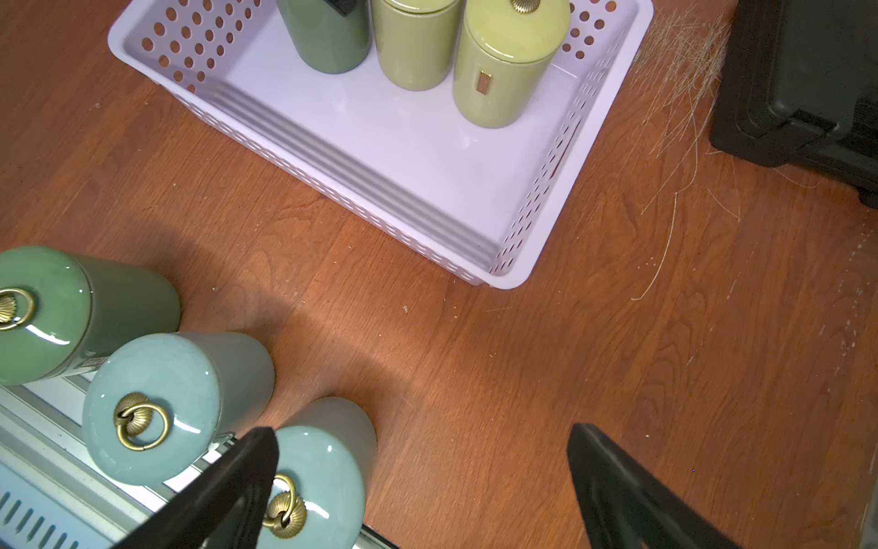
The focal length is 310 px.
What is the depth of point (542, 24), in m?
0.221
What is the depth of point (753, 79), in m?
0.274
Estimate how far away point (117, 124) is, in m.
0.289
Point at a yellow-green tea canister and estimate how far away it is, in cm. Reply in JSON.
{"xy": [416, 25], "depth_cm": 24.1}
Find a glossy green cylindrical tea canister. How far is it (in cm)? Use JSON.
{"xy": [513, 33], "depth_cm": 22.1}
